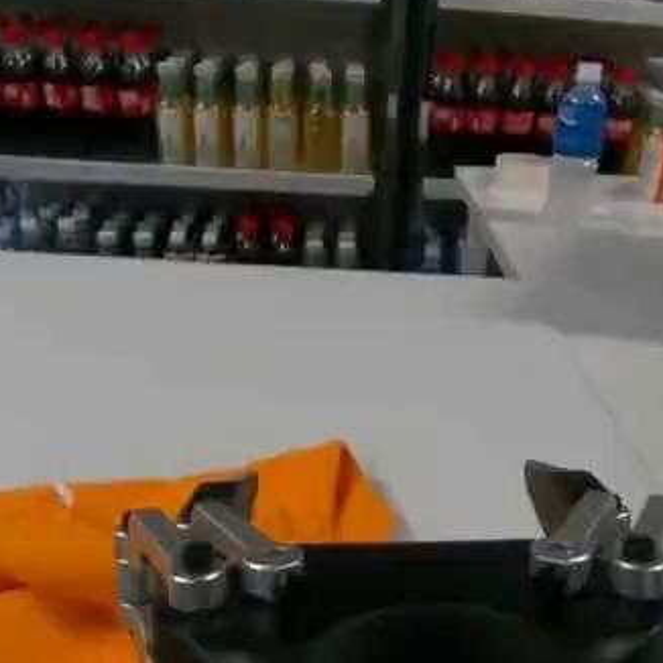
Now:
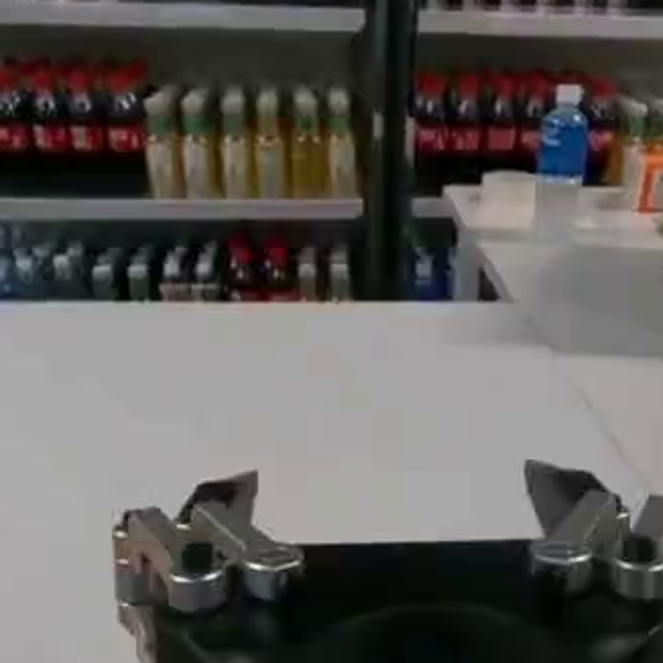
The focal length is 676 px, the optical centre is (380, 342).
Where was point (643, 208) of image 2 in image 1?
[659, 199]
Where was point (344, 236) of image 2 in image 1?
[353, 214]
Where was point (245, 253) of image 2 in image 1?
[252, 225]
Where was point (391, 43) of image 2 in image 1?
[411, 18]
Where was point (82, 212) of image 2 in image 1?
[90, 175]
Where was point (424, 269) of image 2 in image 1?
[432, 250]
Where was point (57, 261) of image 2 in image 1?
[63, 223]
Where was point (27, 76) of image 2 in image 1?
[40, 33]
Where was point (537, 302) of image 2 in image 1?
[548, 284]
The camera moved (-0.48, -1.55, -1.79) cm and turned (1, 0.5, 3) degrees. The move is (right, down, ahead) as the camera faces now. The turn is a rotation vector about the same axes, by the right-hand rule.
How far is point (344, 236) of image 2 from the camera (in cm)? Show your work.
Same point in image 1: (353, 214)
Lens distortion: small
Without the rotation = (353, 214) rotated by (-1, -0.5, -3) degrees = (341, 228)
Parallax in y = 228 − 236 = -8 px, too small to triangulate
Estimated depth ≈ 160.7 cm
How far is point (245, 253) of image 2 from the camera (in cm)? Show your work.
Same point in image 1: (252, 225)
Lens distortion: small
Without the rotation = (252, 225) rotated by (-1, -0.5, -3) degrees = (241, 244)
Parallax in y = 244 − 253 = -9 px, too small to triangulate
Estimated depth ≈ 144.8 cm
